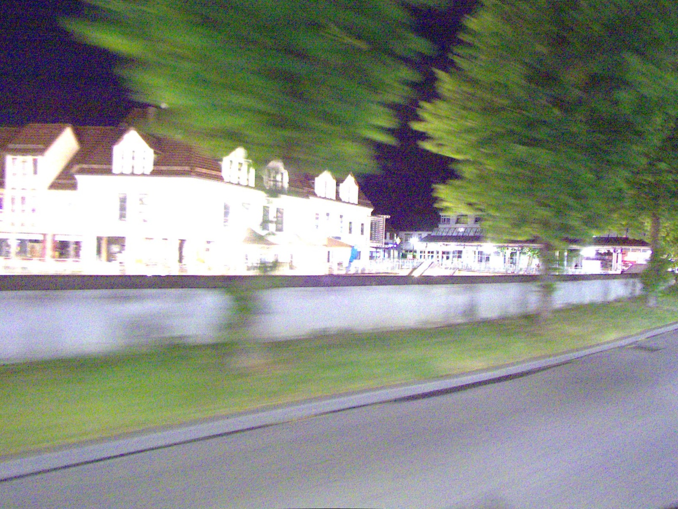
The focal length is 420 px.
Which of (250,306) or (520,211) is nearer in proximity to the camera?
(250,306)

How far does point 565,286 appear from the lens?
43.3 feet

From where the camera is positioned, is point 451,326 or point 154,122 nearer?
point 154,122

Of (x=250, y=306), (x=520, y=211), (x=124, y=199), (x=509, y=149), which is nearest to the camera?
(x=250, y=306)

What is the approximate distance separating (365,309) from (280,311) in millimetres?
1841

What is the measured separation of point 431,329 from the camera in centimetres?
796

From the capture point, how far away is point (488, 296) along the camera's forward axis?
10477 millimetres

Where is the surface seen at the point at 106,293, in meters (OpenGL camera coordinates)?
(-3.16, -0.51, -5.63)

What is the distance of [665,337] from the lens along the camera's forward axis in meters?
8.62

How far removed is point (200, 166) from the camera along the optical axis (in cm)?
3125

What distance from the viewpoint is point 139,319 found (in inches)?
232

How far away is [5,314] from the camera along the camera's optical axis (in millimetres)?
5065

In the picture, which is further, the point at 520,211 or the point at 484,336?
the point at 520,211

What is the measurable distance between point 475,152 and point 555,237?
122 inches

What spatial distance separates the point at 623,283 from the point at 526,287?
8.47 meters

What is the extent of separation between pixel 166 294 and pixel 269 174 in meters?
2.51

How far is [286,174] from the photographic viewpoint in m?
5.08

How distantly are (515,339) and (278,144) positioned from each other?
5082 millimetres

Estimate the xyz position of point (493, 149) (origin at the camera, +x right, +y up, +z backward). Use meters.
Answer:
(2.43, 1.59, -6.61)

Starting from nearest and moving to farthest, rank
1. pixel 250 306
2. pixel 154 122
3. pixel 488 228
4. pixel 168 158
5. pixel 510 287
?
1. pixel 154 122
2. pixel 250 306
3. pixel 488 228
4. pixel 510 287
5. pixel 168 158

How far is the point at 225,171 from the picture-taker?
32.8 metres

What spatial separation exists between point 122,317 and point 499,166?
258 inches

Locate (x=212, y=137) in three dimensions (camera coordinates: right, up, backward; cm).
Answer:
(-155, 137, -508)
